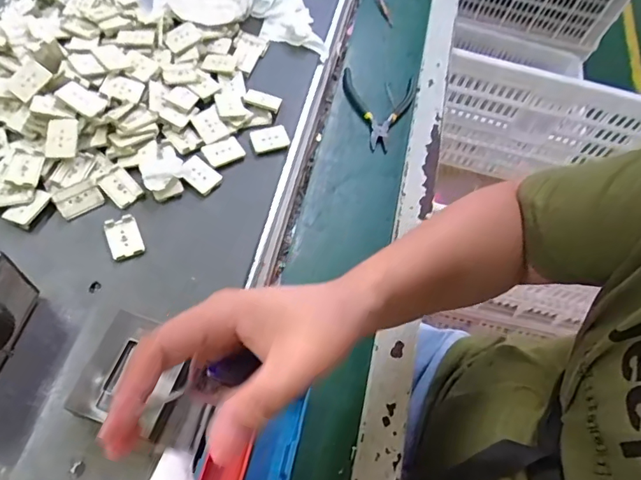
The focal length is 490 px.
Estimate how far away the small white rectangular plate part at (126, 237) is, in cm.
44.2
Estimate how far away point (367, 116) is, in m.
0.601
